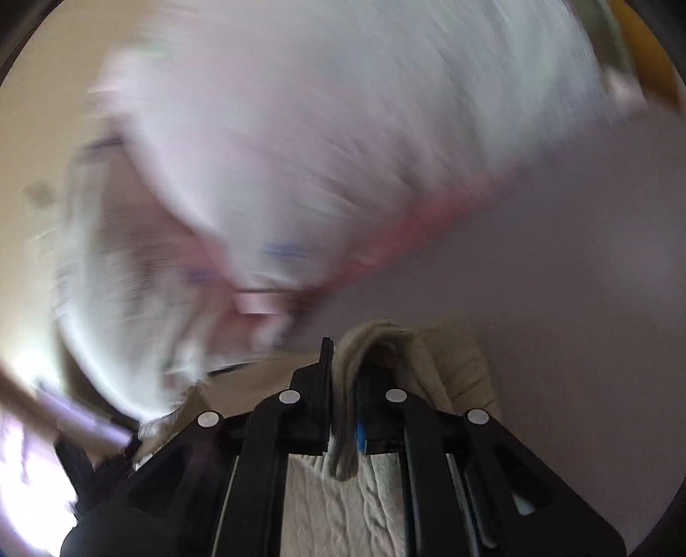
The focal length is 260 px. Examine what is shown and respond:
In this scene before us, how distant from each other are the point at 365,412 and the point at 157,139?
233mm

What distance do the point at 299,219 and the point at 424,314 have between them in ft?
0.35

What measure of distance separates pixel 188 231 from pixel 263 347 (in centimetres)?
14.6

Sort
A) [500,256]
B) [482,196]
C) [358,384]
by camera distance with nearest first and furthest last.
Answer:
[358,384] < [500,256] < [482,196]

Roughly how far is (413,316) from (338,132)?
13.2cm

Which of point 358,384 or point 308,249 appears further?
point 308,249

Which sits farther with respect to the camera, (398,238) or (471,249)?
(398,238)

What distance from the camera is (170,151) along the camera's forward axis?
0.509ft

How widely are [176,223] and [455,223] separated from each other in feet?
0.88

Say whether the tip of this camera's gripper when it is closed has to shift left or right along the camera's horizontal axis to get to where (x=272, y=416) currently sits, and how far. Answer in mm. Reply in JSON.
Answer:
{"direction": "left", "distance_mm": 21}

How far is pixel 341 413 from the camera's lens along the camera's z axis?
0.278 feet

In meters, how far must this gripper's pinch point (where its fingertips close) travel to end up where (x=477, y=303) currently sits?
0.09

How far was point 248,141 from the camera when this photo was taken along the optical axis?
0.14 meters

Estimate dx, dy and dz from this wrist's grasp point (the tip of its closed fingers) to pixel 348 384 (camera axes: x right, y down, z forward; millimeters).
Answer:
(1, 1, -39)

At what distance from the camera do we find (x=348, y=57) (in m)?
0.10

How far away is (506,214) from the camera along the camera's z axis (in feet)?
0.55

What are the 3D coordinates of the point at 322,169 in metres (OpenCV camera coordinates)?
(-0.011, -0.066, 0.148)

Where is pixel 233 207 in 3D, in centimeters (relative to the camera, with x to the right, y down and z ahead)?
(-7.5, -5.0, 17.0)

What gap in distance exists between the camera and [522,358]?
11.6cm

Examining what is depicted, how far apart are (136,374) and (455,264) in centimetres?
42.7

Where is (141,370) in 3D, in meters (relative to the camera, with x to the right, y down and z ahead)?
(-0.285, 0.130, 0.282)

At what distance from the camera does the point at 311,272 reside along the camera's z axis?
216 mm

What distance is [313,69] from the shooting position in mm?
106

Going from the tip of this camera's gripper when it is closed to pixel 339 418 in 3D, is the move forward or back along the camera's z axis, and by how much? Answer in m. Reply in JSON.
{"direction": "back", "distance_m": 0.045}

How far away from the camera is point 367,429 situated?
70 millimetres

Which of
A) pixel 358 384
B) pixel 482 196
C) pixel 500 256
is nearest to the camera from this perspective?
pixel 358 384

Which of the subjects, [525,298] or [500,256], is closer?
[525,298]
